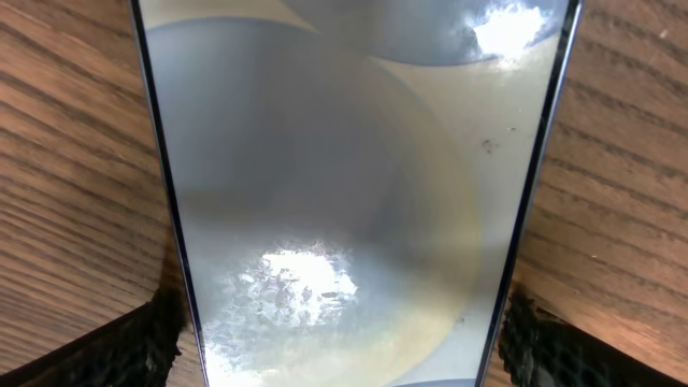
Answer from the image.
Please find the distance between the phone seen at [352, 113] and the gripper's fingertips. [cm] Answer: 6
